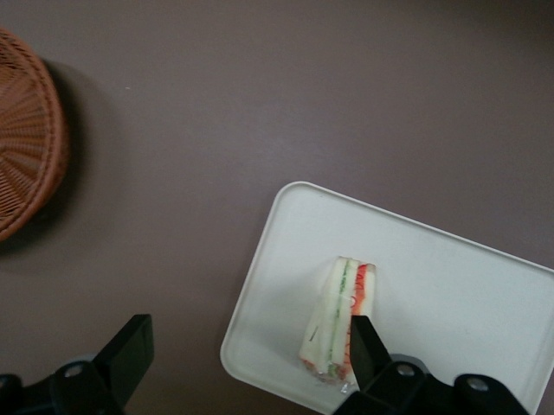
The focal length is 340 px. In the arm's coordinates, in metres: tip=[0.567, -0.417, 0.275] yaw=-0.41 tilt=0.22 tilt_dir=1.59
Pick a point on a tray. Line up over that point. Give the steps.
Tray: pixel (450, 285)
Where the gripper would land: (288, 260)
Error right in the image ≈ 0.199 m
Error up in the image ≈ -0.032 m
Image right, in the arm's axes = (cos(yaw), sin(yaw)) = (cos(-0.41), sin(-0.41)) = (0.917, -0.399)
Image up, in the arm's axes = (-sin(yaw), cos(yaw)) = (0.399, 0.917)
Move = error right × image right + error up × image up = 0.199 × (0.917, -0.399) + (-0.032) × (0.399, 0.917) = (0.170, -0.109) m
Goal = tip + move = (0.567, -0.417) + (0.170, -0.109) = (0.737, -0.526) m
Distance to move = √(0.170² + (-0.109)²) = 0.202 m
Lined up before moving (within 0.02 m)? 0.202 ≥ 0.02, so no
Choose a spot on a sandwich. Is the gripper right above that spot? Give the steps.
Sandwich: pixel (338, 318)
Where the gripper would land: (288, 260)
Error right in the image ≈ 0.058 m
Error up in the image ≈ -0.058 m
Image right, in the arm's axes = (cos(yaw), sin(yaw)) = (cos(-0.41), sin(-0.41)) = (0.917, -0.399)
Image up, in the arm's axes = (-sin(yaw), cos(yaw)) = (0.399, 0.917)
Move = error right × image right + error up × image up = 0.058 × (0.917, -0.399) + (-0.058) × (0.399, 0.917) = (0.030, -0.076) m
Goal = tip + move = (0.567, -0.417) + (0.030, -0.076) = (0.597, -0.493) m
Distance to move = √(0.030² + (-0.076)²) = 0.082 m
Lined up (within 0.02 m)? 0.082 ≥ 0.02, so no
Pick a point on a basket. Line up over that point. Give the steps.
Basket: pixel (30, 143)
Where the gripper would land: (288, 260)
Error right in the image ≈ -0.339 m
Error up in the image ≈ 0.155 m
Image right, in the arm's axes = (cos(yaw), sin(yaw)) = (cos(-0.41), sin(-0.41)) = (0.917, -0.399)
Image up, in the arm's axes = (-sin(yaw), cos(yaw)) = (0.399, 0.917)
Move = error right × image right + error up × image up = -0.339 × (0.917, -0.399) + 0.155 × (0.399, 0.917) = (-0.249, 0.277) m
Goal = tip + move = (0.567, -0.417) + (-0.249, 0.277) = (0.318, -0.140) m
Distance to move = √((-0.249)² + 0.277²) = 0.372 m
Lined up before moving (within 0.02 m)? 0.372 ≥ 0.02, so no
